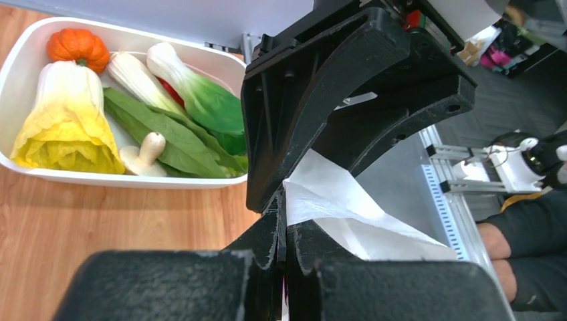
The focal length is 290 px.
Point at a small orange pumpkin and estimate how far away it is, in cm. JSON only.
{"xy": [73, 43], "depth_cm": 43.6}
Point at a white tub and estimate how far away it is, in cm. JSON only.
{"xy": [215, 63], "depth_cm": 56.3}
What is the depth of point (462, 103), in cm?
14.1
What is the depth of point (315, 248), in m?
0.079
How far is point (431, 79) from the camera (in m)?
0.146
